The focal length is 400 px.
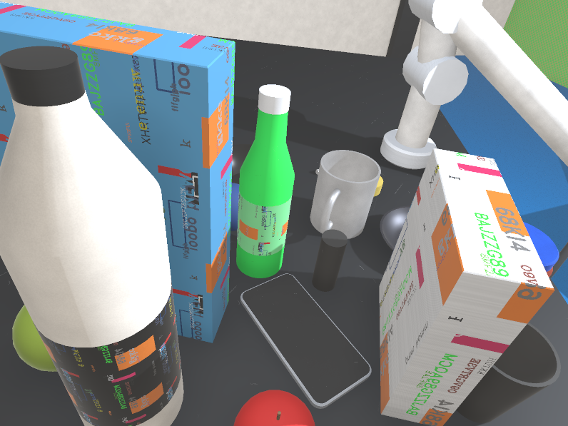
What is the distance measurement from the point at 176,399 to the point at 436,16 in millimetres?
588

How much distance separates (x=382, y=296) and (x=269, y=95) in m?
0.268

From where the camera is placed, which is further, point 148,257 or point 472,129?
point 472,129

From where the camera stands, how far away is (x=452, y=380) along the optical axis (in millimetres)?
325

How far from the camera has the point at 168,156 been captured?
28.1 centimetres

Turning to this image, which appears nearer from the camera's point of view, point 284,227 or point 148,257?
point 148,257

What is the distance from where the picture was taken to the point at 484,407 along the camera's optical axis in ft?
1.179

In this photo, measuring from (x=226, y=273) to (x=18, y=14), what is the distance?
0.276 m

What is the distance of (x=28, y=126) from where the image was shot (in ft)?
0.578

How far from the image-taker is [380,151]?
769 mm

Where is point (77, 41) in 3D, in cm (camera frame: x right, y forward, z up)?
(-12.8, 24.6, 10.7)

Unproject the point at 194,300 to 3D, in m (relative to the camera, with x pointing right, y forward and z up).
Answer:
(-0.086, 0.378, -0.083)

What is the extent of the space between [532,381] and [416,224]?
0.172 meters

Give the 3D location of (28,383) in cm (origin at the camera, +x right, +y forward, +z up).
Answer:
(-23.7, 36.8, -15.8)

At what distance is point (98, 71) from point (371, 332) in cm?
37.1

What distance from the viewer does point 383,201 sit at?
650 millimetres

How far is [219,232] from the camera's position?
0.348 meters

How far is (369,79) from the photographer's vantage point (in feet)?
3.559

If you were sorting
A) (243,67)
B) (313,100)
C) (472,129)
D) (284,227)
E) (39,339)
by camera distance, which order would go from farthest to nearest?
(472,129)
(243,67)
(313,100)
(284,227)
(39,339)

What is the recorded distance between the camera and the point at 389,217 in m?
0.586

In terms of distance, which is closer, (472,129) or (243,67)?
(243,67)

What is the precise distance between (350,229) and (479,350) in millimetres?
279

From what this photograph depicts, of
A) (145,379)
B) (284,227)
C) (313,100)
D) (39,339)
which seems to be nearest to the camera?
(145,379)
